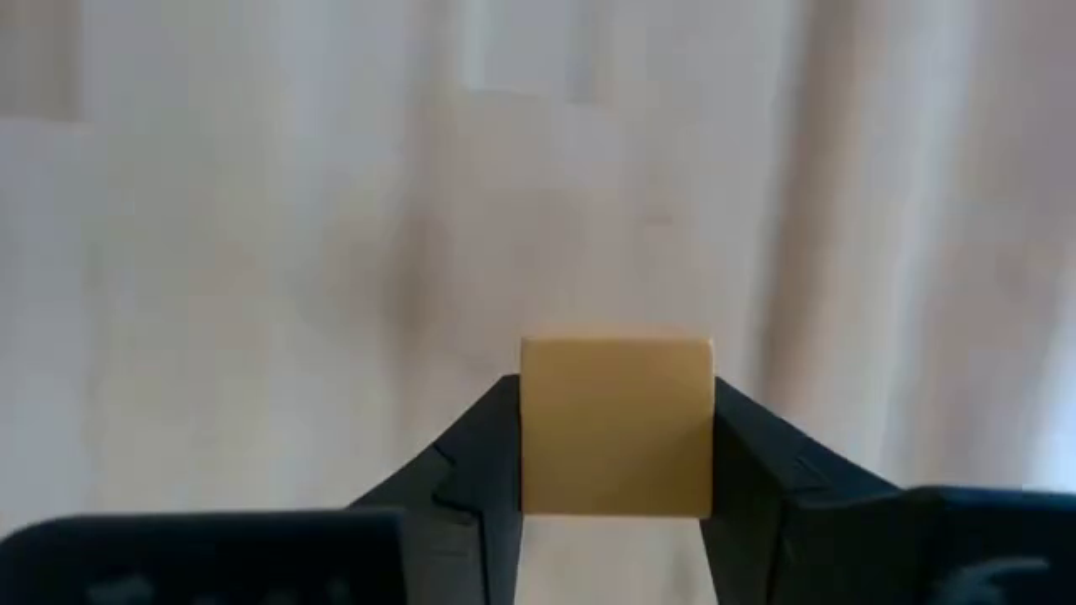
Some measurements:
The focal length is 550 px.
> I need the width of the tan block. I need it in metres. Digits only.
0.030
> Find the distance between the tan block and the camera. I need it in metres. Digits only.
0.087
